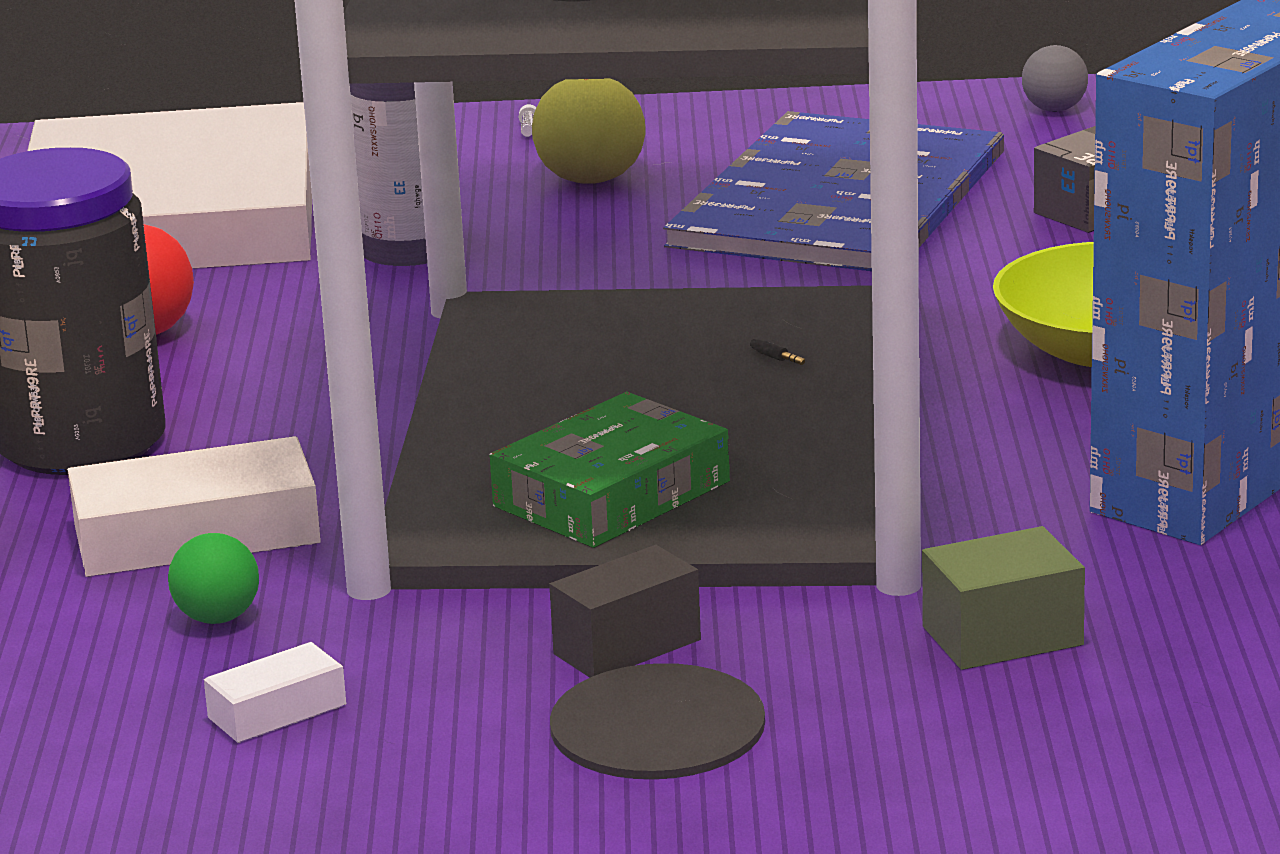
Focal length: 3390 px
(1) quick check: the point at column 269, row 522 or the bolt at column 526, row 119 closer to cam?
Solution: The point at column 269, row 522
(2) Would you say the ball at column 1054, row 78 sits under 3.3 m away from the camera?
Solution: Yes
(3) whats closer to the camera the point at column 847, row 80 or the point at column 1225, row 458
Solution: The point at column 1225, row 458
(4) What distance is the point at column 76, row 386 from the camera at in metres?
Solution: 1.62 m
